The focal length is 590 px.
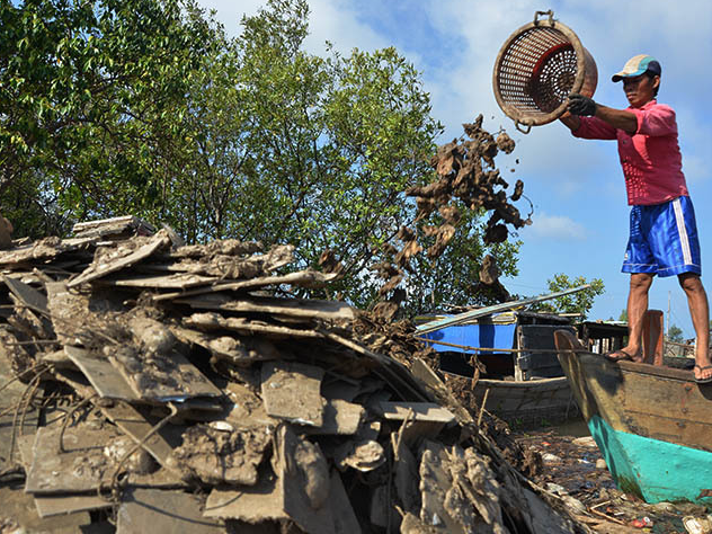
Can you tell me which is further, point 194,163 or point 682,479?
point 194,163

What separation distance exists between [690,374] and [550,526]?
7.11 ft

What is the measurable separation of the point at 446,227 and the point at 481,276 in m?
0.57

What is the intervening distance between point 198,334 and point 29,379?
3.47ft

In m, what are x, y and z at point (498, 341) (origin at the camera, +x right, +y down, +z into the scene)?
(2.90, 1.53, 12.00)

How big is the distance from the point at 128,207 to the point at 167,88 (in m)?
2.37

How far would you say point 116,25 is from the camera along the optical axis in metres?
10.4

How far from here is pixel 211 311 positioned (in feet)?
11.3

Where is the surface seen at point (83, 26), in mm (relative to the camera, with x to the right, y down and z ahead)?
(-4649, -4110, 10122)

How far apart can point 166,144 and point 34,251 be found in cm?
792

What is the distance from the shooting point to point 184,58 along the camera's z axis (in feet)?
35.6

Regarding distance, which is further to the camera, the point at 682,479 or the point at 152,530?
the point at 682,479

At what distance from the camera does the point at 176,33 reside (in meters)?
11.0

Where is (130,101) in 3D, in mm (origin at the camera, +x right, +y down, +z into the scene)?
(-3836, -2803, 10052)

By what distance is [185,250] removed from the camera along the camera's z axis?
152 inches

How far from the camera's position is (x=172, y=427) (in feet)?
9.78

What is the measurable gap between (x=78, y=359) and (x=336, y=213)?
1160 cm

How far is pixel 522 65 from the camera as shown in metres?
4.74

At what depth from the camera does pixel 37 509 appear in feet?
8.67

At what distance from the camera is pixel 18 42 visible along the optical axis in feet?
29.4

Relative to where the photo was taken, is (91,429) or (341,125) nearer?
(91,429)

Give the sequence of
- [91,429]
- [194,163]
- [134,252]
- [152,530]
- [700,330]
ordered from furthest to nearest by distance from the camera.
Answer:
1. [194,163]
2. [700,330]
3. [134,252]
4. [91,429]
5. [152,530]

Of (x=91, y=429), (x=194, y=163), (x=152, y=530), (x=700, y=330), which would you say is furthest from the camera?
(x=194, y=163)
